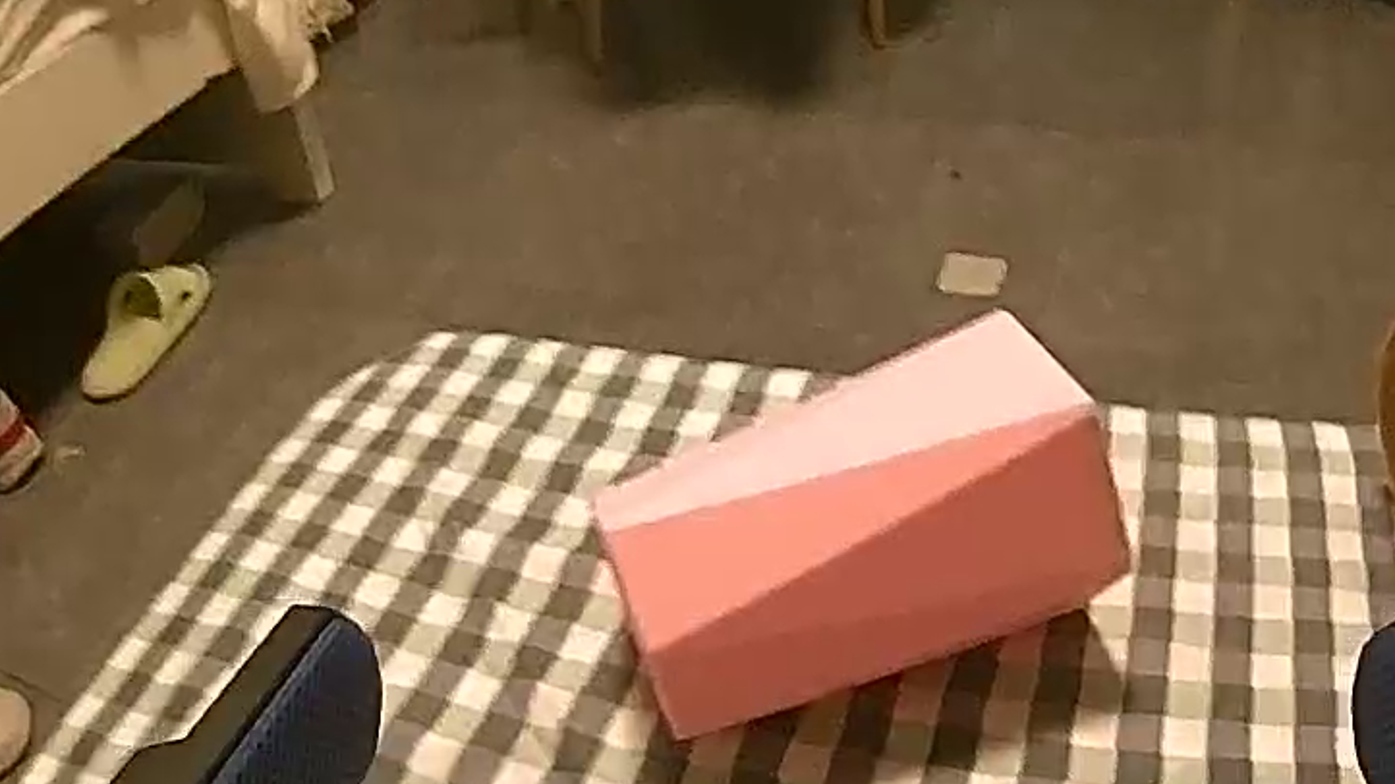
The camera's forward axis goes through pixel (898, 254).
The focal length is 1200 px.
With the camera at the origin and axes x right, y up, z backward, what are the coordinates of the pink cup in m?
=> (0.001, -0.047, -0.214)
